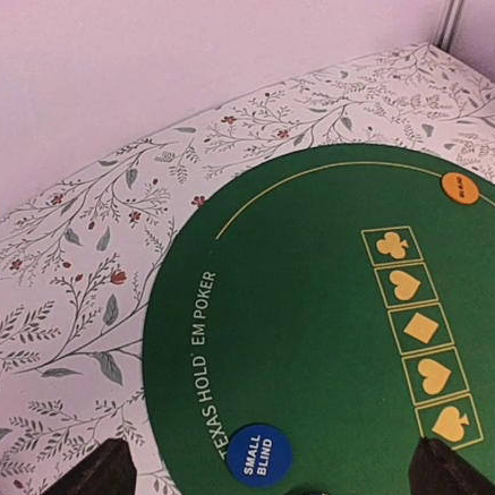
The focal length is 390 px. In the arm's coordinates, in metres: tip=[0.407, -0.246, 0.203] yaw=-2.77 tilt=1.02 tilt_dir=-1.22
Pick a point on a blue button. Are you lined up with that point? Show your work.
Blue button: pixel (259, 458)
Spot straight below the gripper: (262, 480)
Error right in the image: about -0.002 m
Error up in the image: about 0.017 m
Image right, in the arm's axes = (cos(yaw), sin(yaw)) = (cos(-2.77), sin(-2.77)) = (-0.932, -0.363)
Image up, in the arm's axes = (-sin(yaw), cos(yaw)) = (0.363, -0.932)
Move = error right * image right + error up * image up = -0.002 * (-0.932, -0.363) + 0.017 * (0.363, -0.932) = (0.008, -0.015) m
New position = tip + move = (0.407, -0.246) + (0.008, -0.015) = (0.415, -0.261) m
Distance to move = sqrt(0.008^2 + (-0.015)^2) = 0.017 m
Lined up (within 0.02 m)? 0.017 < 0.02, so yes
